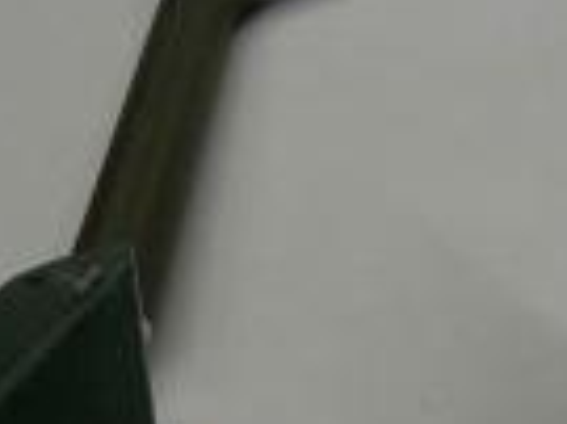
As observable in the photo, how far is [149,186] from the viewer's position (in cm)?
19.7

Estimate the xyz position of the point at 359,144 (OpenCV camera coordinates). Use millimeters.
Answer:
(18, -15, 207)

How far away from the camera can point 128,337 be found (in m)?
0.098

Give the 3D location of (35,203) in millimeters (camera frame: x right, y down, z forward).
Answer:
(-57, -1, 230)

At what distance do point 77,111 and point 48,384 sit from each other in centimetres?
17.1

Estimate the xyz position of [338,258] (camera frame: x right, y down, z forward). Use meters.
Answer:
(0.012, 0.010, 0.191)

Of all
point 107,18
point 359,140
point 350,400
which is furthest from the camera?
point 107,18

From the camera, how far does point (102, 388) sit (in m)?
0.092

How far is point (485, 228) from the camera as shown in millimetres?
182

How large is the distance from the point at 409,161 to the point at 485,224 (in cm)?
2.5

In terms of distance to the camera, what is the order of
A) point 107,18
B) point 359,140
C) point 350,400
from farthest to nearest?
point 107,18 → point 359,140 → point 350,400

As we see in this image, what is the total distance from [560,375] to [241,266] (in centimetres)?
7.3

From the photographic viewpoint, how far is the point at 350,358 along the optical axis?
17.5 centimetres

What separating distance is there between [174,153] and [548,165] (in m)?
0.080

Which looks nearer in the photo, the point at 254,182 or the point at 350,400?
the point at 350,400

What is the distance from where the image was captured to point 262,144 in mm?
217

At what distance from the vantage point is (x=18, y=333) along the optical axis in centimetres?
8.4

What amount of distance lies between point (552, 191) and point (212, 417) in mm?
82

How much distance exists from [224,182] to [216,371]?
48 millimetres

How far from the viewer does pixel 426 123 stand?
0.669 ft

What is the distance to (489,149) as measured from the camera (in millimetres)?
194
